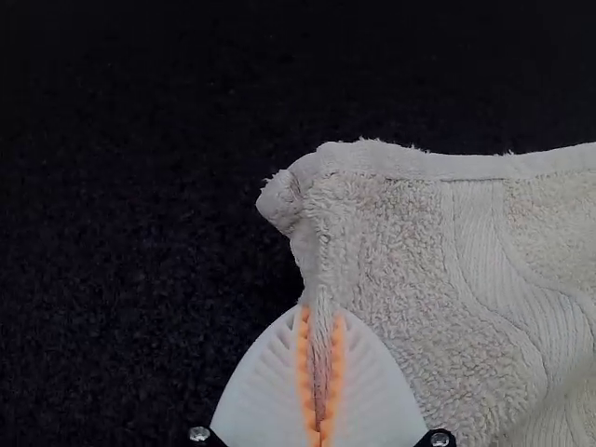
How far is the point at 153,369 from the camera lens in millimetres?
120

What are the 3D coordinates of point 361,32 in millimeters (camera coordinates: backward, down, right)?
(-200, -84, 15)

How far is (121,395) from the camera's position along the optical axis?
0.115 meters

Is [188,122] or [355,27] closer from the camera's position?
[188,122]

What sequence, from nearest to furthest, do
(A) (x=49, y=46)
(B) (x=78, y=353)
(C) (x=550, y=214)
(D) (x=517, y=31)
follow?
(B) (x=78, y=353) → (C) (x=550, y=214) → (A) (x=49, y=46) → (D) (x=517, y=31)

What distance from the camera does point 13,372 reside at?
11.2 cm

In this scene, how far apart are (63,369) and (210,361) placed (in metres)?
0.042

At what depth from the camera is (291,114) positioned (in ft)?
0.557

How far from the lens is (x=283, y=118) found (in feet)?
0.552

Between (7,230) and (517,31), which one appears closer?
(7,230)

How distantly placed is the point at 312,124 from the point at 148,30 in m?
0.089

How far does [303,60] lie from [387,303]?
103 mm

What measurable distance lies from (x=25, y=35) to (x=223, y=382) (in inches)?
7.45

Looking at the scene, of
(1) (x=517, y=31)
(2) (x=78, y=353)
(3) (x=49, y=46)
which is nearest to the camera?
(2) (x=78, y=353)

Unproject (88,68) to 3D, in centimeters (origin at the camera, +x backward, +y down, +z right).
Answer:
(-17.5, -6.6, -9.5)

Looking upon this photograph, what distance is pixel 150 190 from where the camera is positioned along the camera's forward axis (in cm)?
14.8

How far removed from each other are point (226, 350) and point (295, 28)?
0.135 metres

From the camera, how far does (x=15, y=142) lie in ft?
0.502

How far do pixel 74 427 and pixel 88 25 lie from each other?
0.172 metres

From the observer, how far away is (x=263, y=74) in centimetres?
17.9

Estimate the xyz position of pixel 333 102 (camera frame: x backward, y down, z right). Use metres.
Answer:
(-0.175, -0.045, 0.003)

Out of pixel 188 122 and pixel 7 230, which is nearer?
pixel 7 230

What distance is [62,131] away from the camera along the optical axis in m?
0.157
